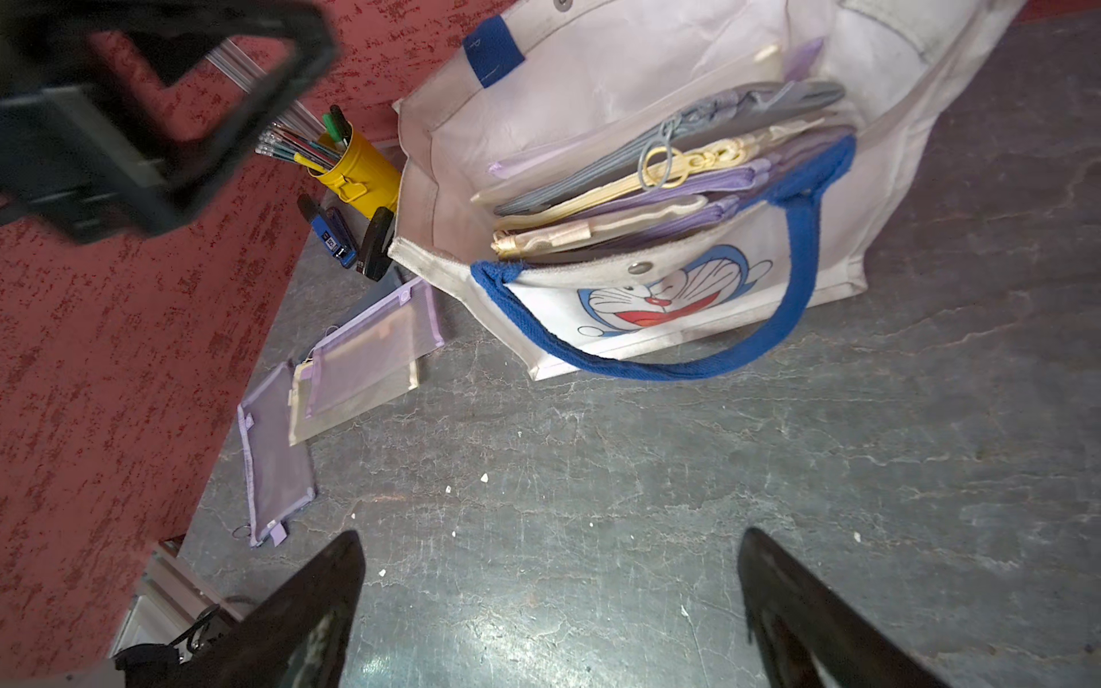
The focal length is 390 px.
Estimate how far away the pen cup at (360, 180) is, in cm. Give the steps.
True size ≈ 8.7 cm
Opposite edges: (342, 199), (383, 158)
Apparent size = √((383 − 342)² + (199 − 158)²) = 58 px
Distance from the camera = focal length × true size ÷ apparent size = 390 × 8.7 ÷ 58 = 58.5 cm
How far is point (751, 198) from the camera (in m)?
0.188
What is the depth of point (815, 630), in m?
0.070
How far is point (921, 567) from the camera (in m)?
0.267
